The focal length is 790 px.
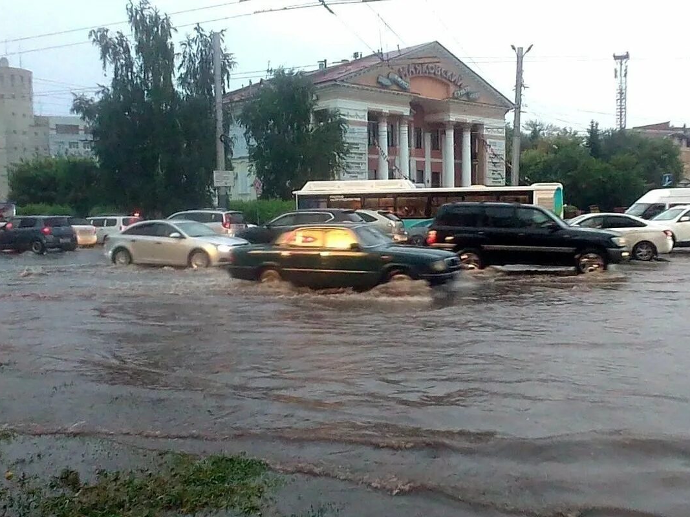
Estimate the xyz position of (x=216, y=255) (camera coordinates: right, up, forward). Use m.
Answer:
(-3.26, 0.07, 20.19)

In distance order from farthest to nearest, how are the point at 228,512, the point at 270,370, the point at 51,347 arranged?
the point at 51,347, the point at 270,370, the point at 228,512

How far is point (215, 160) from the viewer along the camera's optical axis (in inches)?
1606

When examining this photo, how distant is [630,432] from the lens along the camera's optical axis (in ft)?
20.1

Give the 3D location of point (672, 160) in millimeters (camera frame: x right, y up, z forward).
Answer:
(25065, 7491, 60206)

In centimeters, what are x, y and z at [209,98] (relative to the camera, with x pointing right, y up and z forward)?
(-704, 830, 4129)

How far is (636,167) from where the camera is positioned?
173 ft

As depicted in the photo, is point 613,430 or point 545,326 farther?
point 545,326

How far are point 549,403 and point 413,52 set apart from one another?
47.8m

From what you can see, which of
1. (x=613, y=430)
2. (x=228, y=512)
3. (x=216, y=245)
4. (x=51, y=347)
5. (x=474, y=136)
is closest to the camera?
(x=228, y=512)

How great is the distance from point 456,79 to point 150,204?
984 inches

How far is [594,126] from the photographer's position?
6221 centimetres

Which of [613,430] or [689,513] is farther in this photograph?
[613,430]

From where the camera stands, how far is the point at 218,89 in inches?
1249

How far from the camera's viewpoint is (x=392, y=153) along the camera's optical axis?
180ft

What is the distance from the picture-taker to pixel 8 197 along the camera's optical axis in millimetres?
56823

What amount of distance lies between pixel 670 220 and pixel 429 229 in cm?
1006

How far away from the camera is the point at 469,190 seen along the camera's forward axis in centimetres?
2979

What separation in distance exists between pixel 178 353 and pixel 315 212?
15400mm

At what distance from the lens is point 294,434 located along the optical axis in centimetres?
627

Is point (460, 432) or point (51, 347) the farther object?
point (51, 347)

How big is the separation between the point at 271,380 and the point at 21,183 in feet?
166

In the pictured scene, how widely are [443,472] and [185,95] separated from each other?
1503 inches
